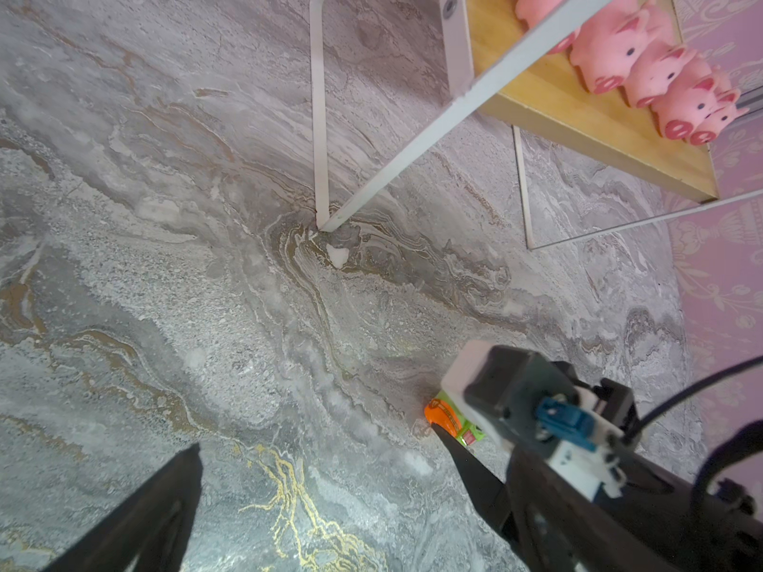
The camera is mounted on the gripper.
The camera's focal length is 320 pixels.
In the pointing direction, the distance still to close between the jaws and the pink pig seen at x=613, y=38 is 12 cm.
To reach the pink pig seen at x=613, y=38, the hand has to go right.
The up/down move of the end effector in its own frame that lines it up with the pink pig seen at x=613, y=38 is 12 cm up.
